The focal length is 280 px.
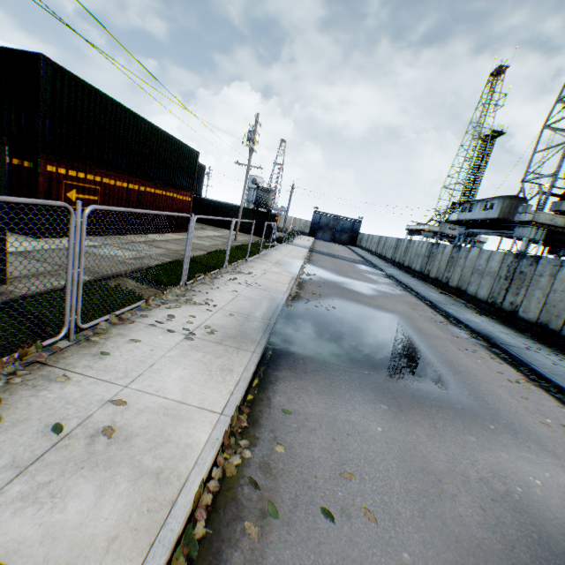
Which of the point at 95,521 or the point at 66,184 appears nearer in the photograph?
the point at 95,521

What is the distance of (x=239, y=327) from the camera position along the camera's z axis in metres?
6.54

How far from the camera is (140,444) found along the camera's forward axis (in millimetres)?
2988

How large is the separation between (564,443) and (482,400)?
1305 millimetres

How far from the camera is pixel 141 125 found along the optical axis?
1432 cm

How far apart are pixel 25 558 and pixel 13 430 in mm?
1355

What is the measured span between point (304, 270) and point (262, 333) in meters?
11.6

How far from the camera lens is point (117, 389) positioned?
3705 mm

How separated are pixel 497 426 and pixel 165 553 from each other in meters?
5.72

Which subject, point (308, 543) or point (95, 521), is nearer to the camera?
point (95, 521)

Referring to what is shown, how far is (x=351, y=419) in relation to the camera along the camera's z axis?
446 centimetres

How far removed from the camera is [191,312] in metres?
6.73

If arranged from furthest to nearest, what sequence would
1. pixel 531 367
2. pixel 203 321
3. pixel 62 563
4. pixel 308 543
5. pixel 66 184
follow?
pixel 66 184
pixel 531 367
pixel 203 321
pixel 308 543
pixel 62 563

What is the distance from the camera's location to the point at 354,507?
304 cm

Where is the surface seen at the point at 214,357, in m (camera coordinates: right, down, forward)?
(-1.19, 1.33, 4.99)

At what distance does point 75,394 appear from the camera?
3.47 m

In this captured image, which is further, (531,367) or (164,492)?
(531,367)

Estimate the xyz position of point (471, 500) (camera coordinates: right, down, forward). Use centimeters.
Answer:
(232, 266, 346)

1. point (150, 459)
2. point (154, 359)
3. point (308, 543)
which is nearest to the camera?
point (308, 543)

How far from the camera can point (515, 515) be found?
3.38 metres

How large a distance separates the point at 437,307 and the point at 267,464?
14.3 m

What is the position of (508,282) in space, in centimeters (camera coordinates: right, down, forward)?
(1153, 2, 1439)

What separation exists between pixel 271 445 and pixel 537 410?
20.4 ft
